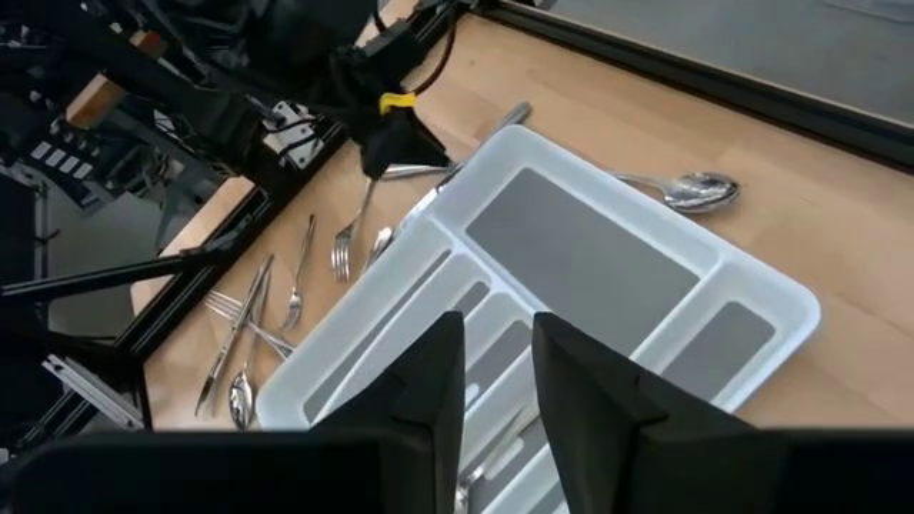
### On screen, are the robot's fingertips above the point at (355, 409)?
yes

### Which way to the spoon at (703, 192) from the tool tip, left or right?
right

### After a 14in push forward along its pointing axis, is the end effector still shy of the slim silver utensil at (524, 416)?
no

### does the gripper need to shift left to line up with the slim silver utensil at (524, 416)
no

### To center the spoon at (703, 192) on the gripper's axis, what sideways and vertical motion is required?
7.4in right, 1.0in down

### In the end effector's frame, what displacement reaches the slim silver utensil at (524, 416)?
1.7in right, 7.6in down, 8.1in forward

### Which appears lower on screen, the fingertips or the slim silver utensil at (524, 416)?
the slim silver utensil at (524, 416)

